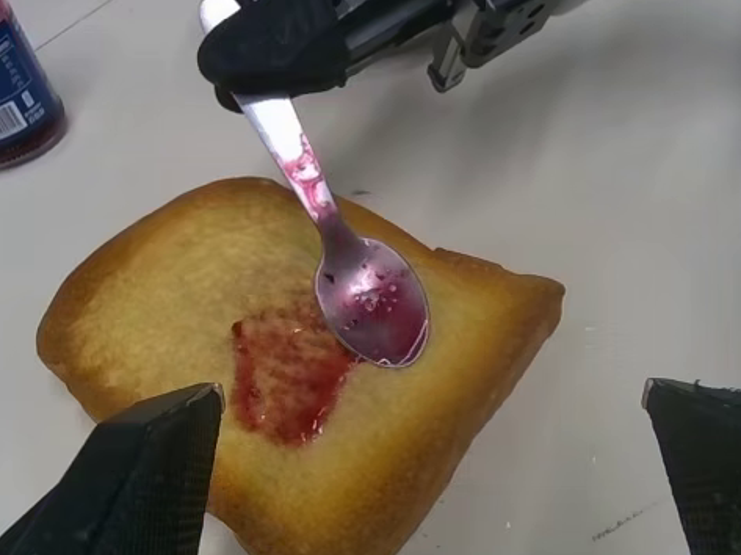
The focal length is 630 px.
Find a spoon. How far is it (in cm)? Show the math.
Location: (370, 293)
Endpoints: (285, 97), (400, 366)
Size in pixels = √((400 - 285)² + (366 - 97)²) = 293 px
Real size ≈ 8.1 cm
Distance from the camera = focal length × real size / size in pixels = 630 × 8.1 / 293 = 17.4 cm
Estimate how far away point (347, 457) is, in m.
0.153
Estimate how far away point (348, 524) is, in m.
0.144
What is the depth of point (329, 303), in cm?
17.2
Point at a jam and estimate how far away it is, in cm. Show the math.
Location: (293, 367)
Endpoints: (234, 409), (335, 337)
Size in pixels = √((335 - 234)² + (409 - 337)²) = 124 px
Real size ≈ 3.4 cm
Distance from the camera = focal length × real size / size in pixels = 630 × 3.4 / 124 = 17.3 cm
